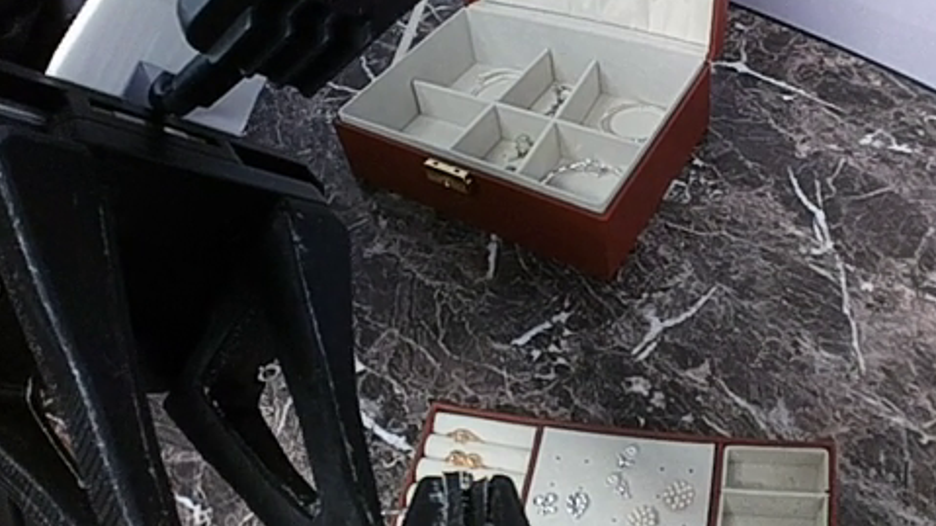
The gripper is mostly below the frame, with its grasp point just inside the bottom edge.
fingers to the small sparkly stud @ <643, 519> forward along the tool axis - 11.1 cm
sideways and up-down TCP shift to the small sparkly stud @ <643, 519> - 8.2 cm right; 17.5 cm down
